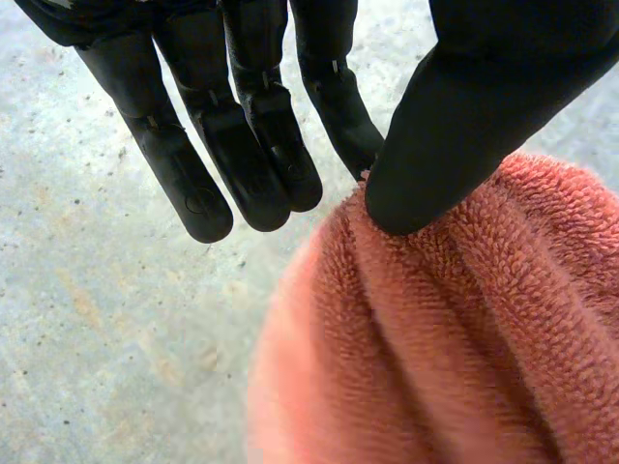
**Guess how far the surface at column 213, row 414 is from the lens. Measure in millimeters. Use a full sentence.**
From the viewpoint of this photo, the surface at column 213, row 414 is 510 mm away.

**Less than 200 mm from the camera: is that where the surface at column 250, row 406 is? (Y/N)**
N

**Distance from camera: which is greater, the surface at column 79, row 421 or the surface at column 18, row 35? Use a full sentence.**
Comparing how far the surface at column 79, row 421 and the surface at column 18, row 35 are from the camera, the farther is the surface at column 18, row 35.

